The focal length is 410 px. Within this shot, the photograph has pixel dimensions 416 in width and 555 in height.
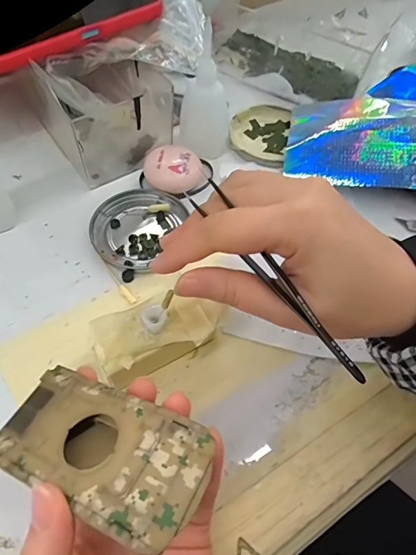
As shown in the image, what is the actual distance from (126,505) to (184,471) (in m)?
0.024

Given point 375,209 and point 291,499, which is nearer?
point 291,499

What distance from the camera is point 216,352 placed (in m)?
0.282

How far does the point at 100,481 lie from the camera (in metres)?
0.160

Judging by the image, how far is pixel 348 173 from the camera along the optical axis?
357 mm

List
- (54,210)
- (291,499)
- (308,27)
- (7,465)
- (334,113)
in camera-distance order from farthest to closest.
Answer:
1. (308,27)
2. (334,113)
3. (54,210)
4. (291,499)
5. (7,465)

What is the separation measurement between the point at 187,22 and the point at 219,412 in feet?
1.097

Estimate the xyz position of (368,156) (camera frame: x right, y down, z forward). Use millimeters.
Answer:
(140, -106, 358)

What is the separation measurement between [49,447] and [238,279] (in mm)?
113

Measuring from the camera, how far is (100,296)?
0.985 ft

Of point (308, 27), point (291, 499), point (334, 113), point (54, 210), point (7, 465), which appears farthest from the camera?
point (308, 27)

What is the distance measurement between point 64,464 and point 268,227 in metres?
0.133

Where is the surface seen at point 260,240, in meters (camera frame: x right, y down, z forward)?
(0.024, -0.017, 0.187)

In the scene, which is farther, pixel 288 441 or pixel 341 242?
pixel 288 441

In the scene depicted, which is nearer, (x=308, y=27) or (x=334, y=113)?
(x=334, y=113)

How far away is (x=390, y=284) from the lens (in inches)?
7.60

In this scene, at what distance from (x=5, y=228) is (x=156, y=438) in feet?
0.757

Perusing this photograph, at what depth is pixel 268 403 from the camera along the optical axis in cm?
26.6

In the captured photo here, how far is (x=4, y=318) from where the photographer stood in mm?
287

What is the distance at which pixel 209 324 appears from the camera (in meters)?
0.256

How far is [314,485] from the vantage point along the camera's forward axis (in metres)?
0.241

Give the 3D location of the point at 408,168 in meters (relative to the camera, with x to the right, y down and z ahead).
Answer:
(0.169, -0.092, 0.347)

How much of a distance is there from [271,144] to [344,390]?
0.241m
